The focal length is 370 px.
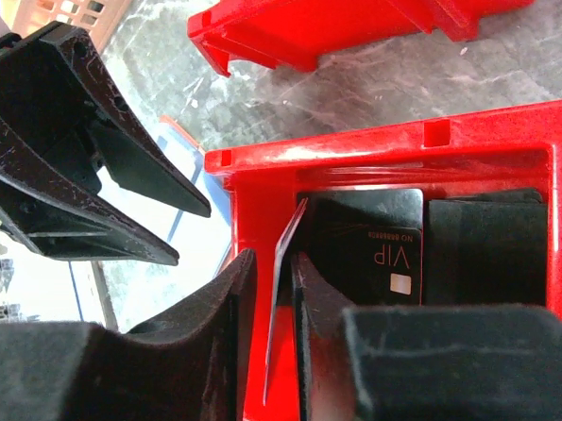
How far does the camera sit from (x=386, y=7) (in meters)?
0.15

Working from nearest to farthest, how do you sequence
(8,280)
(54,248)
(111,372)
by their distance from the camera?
(111,372) → (54,248) → (8,280)

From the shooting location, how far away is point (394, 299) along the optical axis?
0.18m

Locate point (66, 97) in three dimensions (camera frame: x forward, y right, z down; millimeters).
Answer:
(206, -118, -62)

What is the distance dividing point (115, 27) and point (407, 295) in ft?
1.42

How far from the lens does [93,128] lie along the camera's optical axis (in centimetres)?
21.8

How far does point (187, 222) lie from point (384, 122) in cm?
17.8

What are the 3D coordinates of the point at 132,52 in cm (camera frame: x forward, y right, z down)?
(39.4, -15.7, -16.8)

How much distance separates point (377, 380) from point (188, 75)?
0.33 m

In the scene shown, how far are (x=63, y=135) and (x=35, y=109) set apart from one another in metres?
0.02

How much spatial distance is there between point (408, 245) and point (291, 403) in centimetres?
8.6

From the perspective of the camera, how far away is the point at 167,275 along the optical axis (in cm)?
34.5

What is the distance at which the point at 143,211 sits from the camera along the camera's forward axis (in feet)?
1.24

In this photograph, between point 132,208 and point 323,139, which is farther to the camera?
point 132,208

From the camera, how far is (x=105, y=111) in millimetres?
203

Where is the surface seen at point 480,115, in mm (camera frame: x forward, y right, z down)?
(92, 50, -24)

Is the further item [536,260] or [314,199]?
[314,199]

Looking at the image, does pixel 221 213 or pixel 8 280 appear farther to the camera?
pixel 8 280

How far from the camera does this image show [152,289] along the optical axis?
1.198 ft

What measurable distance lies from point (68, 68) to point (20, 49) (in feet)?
0.07

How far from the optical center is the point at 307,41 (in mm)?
195

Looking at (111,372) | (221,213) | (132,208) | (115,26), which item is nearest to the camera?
(111,372)

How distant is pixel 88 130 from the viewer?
22.2 cm
